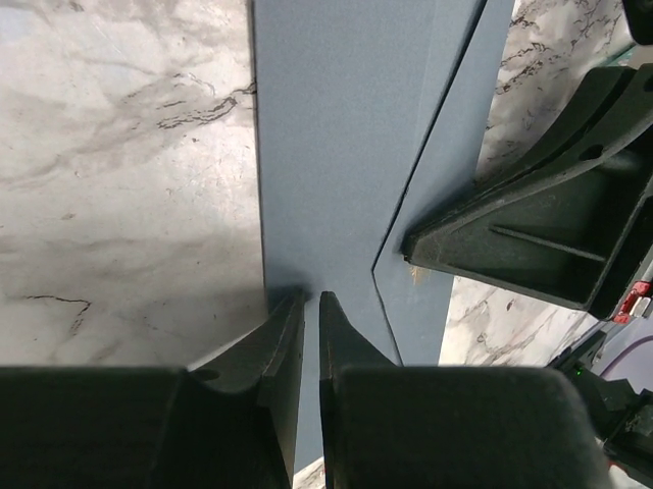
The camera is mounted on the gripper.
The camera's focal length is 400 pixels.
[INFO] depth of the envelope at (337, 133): 132 millimetres
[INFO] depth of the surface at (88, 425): 31 millimetres
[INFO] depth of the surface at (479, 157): 189 millimetres
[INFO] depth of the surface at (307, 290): 153 millimetres
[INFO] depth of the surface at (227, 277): 130 millimetres
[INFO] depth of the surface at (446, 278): 213 millimetres
